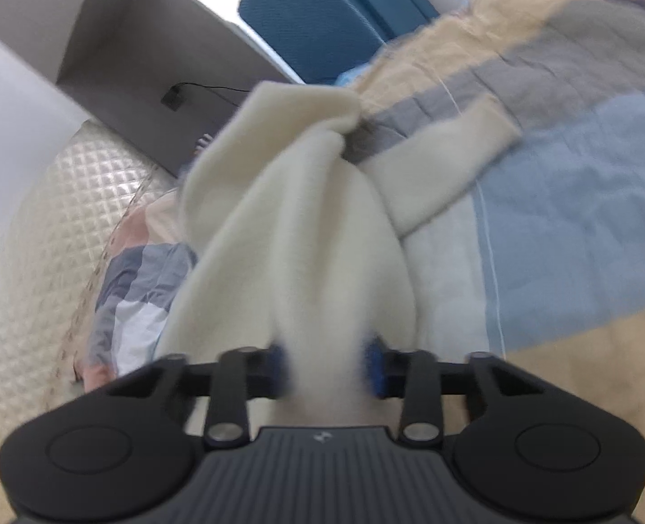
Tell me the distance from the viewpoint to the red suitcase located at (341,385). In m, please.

This photo doesn't show any red suitcase.

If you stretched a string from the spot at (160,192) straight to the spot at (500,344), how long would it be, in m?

1.223 m.

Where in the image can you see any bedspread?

(590,211)

